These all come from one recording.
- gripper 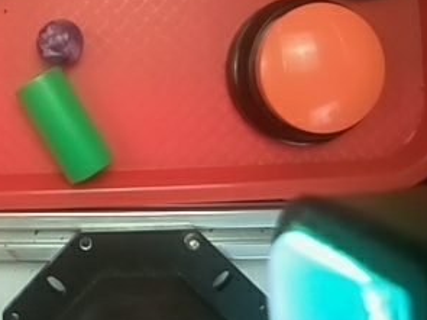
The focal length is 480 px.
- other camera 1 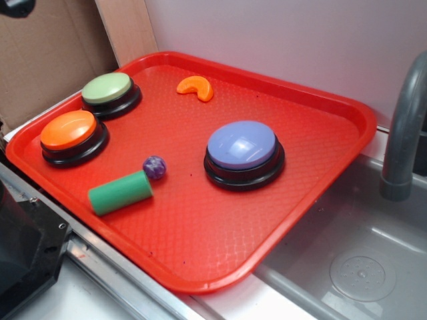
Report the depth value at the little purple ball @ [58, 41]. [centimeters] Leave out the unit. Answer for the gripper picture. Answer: 24.5
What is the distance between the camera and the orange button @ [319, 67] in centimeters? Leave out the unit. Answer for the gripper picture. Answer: 27.2
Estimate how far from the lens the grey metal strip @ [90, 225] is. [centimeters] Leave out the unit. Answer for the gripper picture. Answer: 27.8
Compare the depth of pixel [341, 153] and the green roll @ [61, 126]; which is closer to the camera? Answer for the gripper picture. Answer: green roll @ [61, 126]
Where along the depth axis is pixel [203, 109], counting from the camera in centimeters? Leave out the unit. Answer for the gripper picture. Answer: 29.2
